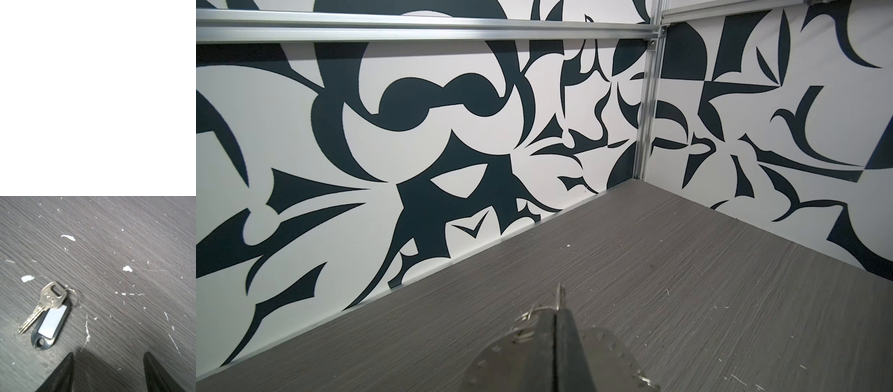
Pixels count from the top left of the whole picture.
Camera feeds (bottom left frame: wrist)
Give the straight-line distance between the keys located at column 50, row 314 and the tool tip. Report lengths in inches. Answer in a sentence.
The gap between the jaw tips and the keys located at column 50, row 314 is about 2.6 in.
